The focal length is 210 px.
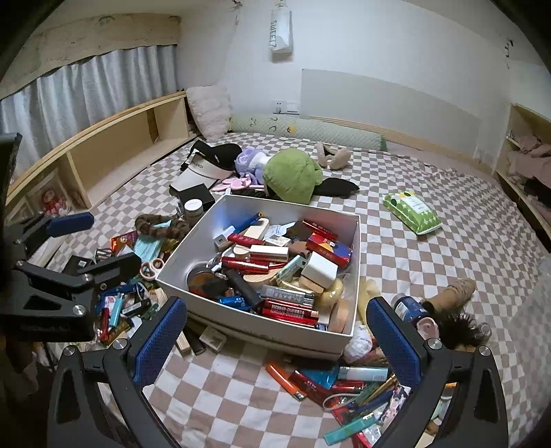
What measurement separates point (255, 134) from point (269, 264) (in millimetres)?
983

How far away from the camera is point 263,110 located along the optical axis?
1.156 m

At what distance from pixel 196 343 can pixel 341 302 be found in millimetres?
259

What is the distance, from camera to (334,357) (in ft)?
0.925

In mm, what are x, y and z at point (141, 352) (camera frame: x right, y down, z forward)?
(-55, 47, 64)

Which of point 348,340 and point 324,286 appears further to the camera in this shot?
point 324,286

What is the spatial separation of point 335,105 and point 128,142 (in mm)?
1182

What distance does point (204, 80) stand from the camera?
1.077 metres

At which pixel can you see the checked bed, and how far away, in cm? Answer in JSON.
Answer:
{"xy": [430, 248], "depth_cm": 48.6}

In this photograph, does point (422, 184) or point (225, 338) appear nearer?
point (225, 338)

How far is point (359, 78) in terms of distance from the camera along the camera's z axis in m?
0.868

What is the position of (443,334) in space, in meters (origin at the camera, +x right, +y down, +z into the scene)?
(0.286, 0.169, 0.255)

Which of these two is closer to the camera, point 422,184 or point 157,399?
point 157,399

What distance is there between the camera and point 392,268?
450mm

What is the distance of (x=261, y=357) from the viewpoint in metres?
0.316

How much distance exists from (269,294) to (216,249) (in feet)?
0.754

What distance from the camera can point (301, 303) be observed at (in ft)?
0.950

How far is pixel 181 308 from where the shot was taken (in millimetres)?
103
